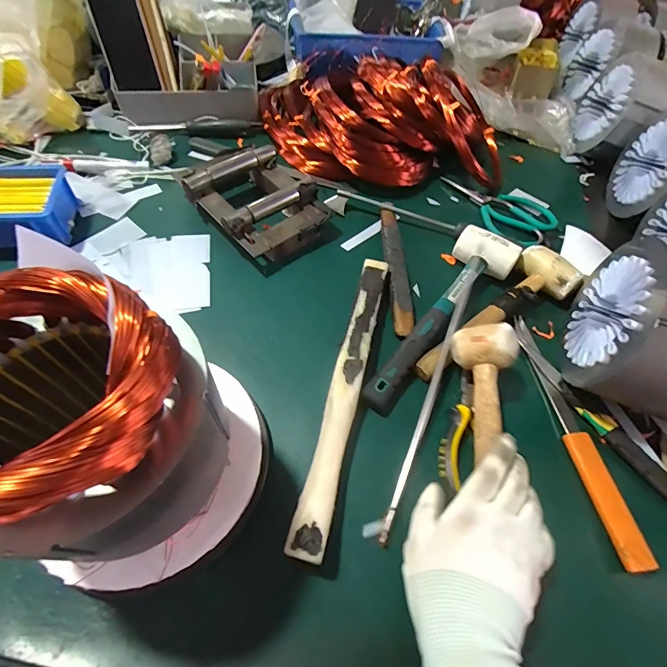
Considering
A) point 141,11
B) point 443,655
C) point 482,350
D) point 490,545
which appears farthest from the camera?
point 141,11

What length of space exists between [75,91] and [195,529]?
689 millimetres

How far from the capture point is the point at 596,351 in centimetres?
36.8

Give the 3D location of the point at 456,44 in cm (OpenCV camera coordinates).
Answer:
(23.4, -54.8, 71.4)

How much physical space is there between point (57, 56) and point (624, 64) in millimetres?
879

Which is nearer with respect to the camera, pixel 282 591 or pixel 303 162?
pixel 282 591

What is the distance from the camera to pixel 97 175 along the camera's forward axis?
1.806 ft

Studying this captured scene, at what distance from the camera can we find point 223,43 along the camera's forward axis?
594 millimetres

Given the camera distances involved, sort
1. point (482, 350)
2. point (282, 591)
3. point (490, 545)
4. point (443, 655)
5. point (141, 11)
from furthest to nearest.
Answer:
1. point (141, 11)
2. point (482, 350)
3. point (282, 591)
4. point (490, 545)
5. point (443, 655)

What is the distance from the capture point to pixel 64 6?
1.837 ft

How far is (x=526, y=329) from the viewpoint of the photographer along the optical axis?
0.47m

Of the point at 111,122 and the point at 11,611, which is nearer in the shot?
the point at 11,611

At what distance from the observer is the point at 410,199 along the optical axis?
23.00 inches

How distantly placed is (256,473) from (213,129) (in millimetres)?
560

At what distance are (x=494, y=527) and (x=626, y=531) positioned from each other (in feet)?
0.47

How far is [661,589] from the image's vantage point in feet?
1.03

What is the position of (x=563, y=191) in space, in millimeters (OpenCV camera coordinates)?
(395, -244, 647)

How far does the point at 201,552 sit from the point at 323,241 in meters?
0.39

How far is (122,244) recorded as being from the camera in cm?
48.6

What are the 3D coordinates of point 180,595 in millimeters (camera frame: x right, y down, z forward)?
(-118, 201, 289)

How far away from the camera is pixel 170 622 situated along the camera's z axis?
0.28 metres

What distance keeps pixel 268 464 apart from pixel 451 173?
1.872ft

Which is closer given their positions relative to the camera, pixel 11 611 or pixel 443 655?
pixel 443 655
